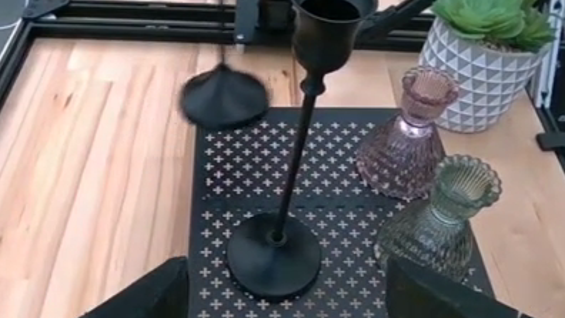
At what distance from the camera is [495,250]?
0.52 meters

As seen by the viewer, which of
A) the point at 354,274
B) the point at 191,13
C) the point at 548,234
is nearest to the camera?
the point at 354,274

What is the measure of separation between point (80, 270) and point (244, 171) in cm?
21.6

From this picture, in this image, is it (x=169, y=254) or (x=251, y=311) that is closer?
(x=251, y=311)

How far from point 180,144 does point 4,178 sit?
20.9 cm

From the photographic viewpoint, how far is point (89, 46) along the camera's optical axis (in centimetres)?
68.7

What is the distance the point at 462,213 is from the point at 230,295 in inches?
6.22

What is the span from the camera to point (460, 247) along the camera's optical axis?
316mm

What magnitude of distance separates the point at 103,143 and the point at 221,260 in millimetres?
314

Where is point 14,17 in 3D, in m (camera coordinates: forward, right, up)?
(2.134, -1.257, 0.662)

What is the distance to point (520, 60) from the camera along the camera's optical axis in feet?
1.78

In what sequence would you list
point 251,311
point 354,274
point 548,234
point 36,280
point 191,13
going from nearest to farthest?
point 251,311, point 354,274, point 36,280, point 548,234, point 191,13

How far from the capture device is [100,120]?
0.59m

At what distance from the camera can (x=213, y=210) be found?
1.158 feet

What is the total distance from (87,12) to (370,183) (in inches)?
22.29

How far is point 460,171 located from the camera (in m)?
0.29

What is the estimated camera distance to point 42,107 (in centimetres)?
59.5

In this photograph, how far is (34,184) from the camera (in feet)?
1.69

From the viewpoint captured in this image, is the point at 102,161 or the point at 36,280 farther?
the point at 102,161

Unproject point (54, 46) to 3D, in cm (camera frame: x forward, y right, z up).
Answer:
(68.0, -34.0, 16.8)

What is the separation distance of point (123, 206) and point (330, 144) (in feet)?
0.82

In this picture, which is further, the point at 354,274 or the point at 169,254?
the point at 169,254

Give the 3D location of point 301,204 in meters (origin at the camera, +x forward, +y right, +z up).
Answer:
(0.366, 0.015, -0.037)
